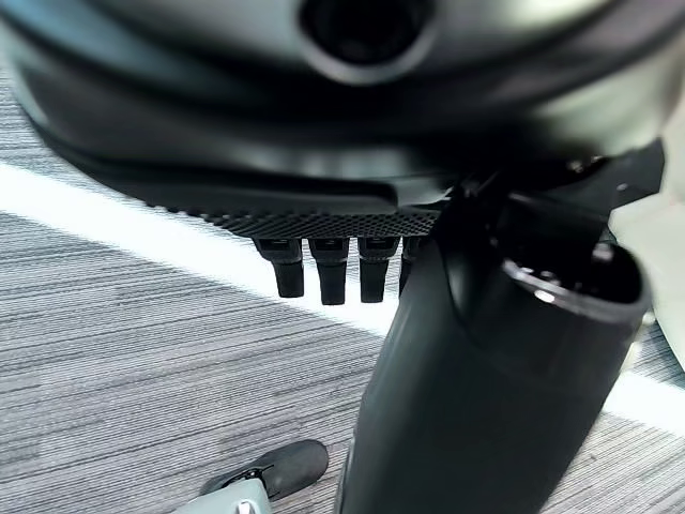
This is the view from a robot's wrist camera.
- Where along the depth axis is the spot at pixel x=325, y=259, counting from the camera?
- 0.153 m
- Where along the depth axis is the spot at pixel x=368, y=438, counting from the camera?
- 0.082 m
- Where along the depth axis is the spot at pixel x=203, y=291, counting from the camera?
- 0.562 m
